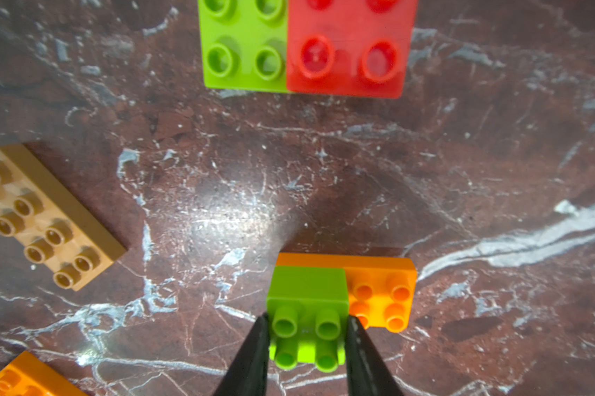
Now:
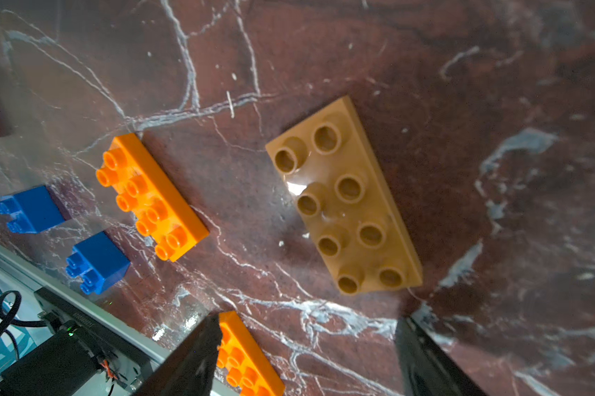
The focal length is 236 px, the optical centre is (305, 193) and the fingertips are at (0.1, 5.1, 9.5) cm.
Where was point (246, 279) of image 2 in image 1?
[22, 312]
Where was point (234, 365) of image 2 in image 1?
out of view
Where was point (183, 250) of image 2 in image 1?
out of view
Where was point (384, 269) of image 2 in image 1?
[74, 259]
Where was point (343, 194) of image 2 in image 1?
[22, 213]
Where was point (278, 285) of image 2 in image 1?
[49, 306]
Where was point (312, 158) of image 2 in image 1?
out of view
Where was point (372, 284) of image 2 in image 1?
[85, 274]
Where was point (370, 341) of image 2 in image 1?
[134, 325]
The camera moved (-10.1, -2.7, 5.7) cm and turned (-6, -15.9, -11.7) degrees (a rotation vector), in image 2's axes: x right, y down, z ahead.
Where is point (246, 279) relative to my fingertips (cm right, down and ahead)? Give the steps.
Same point in image 1: (22, 312)
Lens distortion: small
Corrected for the turn = (22, 312) rotated by (6, 15.9, 11.7) degrees = (139, 221)
Parallax in x = 139 − 246 = -107 px
Pixels from centre = 139 − 305 = -166 px
Depth = (focal length × move right − pixels from centre × move ahead) / parallax = (236 × (-10.1) − (-166) × 5.7) / (-107) = (-2383.6 − (-946.2)) / (-107) = -1437.4 / (-107) = 13.4 cm
Right of the camera ≈ -3.4 cm
Down from the camera ≈ 4.6 cm
From the fingertips = (right, down, depth) − fingertips = (-3.4, 4.6, 13.4) − (0.1, 5.1, 9.5) = (-3.5, -0.5, 3.9) cm
Between the fingers? no
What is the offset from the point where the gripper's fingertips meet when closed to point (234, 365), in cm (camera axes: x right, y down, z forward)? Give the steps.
Same point in image 1: out of view, so can't triangulate
Depth by eye ≈ 14.9 cm
Right of the camera ≈ -4.5 cm
Down from the camera ≈ 10.1 cm
From the fingertips = (right, down, depth) − fingertips = (-4.5, 10.1, 14.9) − (0.1, 5.1, 9.5) = (-4.6, 5.0, 5.4) cm
Between the fingers? no
